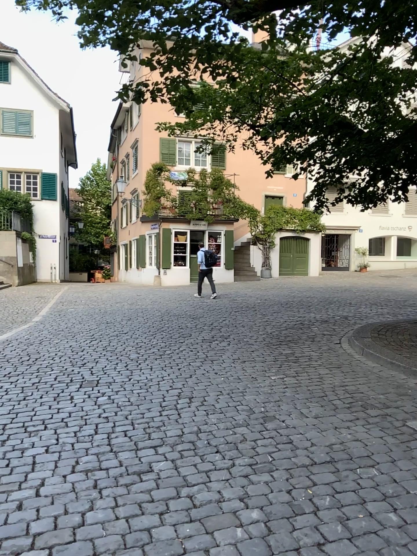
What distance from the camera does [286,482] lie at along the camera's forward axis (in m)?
2.81

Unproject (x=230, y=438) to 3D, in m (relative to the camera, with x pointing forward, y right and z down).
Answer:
(3.46, 0.16, 1.22)

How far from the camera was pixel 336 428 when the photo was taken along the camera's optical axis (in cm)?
364

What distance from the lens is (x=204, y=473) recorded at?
293 cm

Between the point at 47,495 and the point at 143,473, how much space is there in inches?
22.8

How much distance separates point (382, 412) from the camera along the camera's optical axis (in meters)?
3.95

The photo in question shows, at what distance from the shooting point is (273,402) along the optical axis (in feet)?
13.9

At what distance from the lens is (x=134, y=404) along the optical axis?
13.9 ft

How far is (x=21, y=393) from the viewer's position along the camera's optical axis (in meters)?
4.53

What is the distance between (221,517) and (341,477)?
856 mm

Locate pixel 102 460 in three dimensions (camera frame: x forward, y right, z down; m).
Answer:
(3.13, -0.73, 1.25)

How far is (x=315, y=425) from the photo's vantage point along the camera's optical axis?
369 cm

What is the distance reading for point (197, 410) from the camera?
13.4ft

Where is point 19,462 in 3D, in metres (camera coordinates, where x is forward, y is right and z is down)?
(3.12, -1.28, 1.26)
